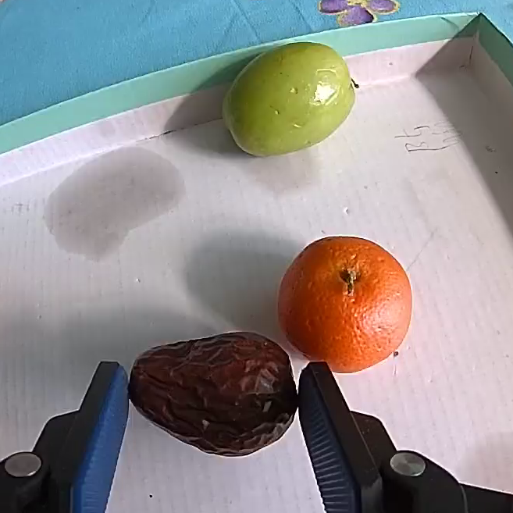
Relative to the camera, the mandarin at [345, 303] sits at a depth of 5 in.
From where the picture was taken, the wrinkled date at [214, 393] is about 5 in away.
